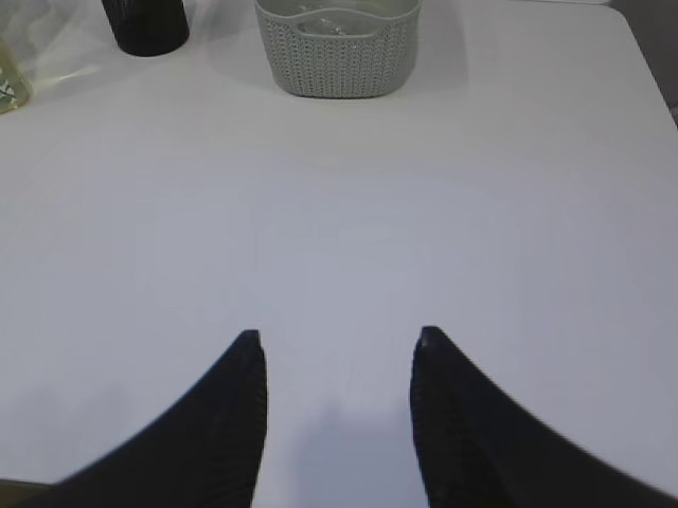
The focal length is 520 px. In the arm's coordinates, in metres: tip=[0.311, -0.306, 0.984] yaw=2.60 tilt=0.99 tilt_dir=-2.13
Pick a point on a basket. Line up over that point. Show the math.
Basket: at (337, 48)
Spot straight below the gripper: (322, 475)
Gap right in the image ≈ 0.013 m
Gap up in the image ≈ 0.338 m
Image right, in the arm's axes = (cos(yaw), sin(yaw)) = (cos(2.60), sin(2.60)) = (-0.857, 0.516)
Image up, in the arm's axes = (-sin(yaw), cos(yaw)) = (-0.516, -0.857)
Move = gap right × image right + gap up × image up = 0.013 × (-0.857, 0.516) + 0.338 × (-0.516, -0.857) = (-0.186, -0.283) m
Goal = tip + move = (0.311, -0.306) + (-0.186, -0.283) = (0.125, -0.589) m
Distance to move = √((-0.186)² + (-0.283)²) = 0.339 m
Lined up already (within 0.02 m)? 0.339 ≥ 0.02, so no
